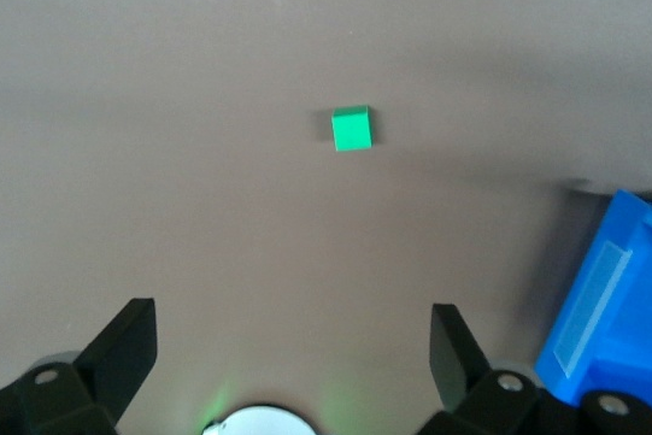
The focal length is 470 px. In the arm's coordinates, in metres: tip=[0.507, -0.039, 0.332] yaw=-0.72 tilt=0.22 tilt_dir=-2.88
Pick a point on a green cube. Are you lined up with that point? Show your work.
Green cube: pixel (352, 133)
Spot straight below the gripper: (350, 136)
Error right in the image ≈ 0.002 m
Error up in the image ≈ 0.003 m
Image right, in the arm's axes = (cos(yaw), sin(yaw)) = (cos(-0.72), sin(-0.72)) = (0.752, -0.659)
Image up, in the arm's axes = (-sin(yaw), cos(yaw)) = (0.659, 0.752)
Move = error right · image right + error up · image up = 0.002 · (0.752, -0.659) + 0.003 · (0.659, 0.752) = (0.003, 0.001) m
New position = tip + move = (0.507, -0.039) + (0.003, 0.001) = (0.510, -0.038) m
Length of the move = √(0.003² + 0.001²) = 0.003 m
Lined up (within 0.02 m)? 0.003 < 0.02, so yes
